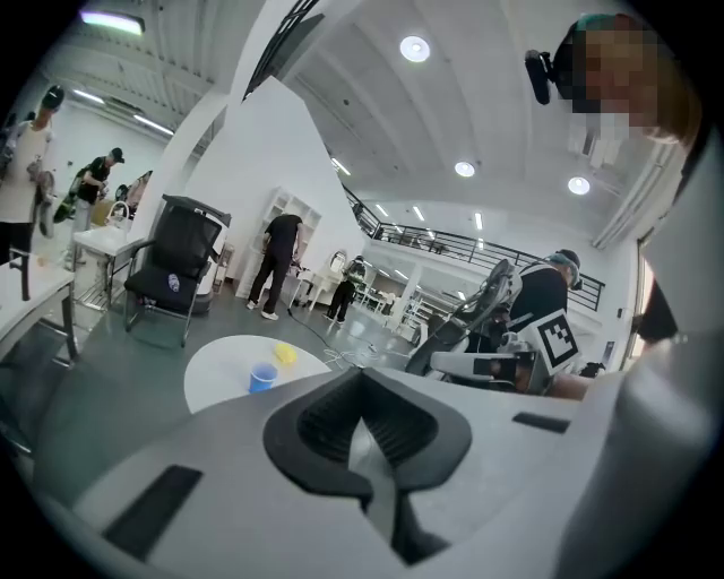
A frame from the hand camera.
distance camera pixel <330, 352> -> 2.20 meters.
How far into the scene is pixel <447, 161>, counting from the camera? -> 4.12 meters.
Less than 1 meter between the lens and pixel <279, 240>? Yes or no? -> No.
At what distance from the camera does pixel <272, 327> appear? -> 2.04 meters.
Estimate how far pixel <272, 327> lies from pixel <212, 350> in the physical scene. -> 1.81 meters.
If you stretched a string from pixel <293, 331> straight to pixel <447, 161>, how long would it be? -> 6.00 meters.
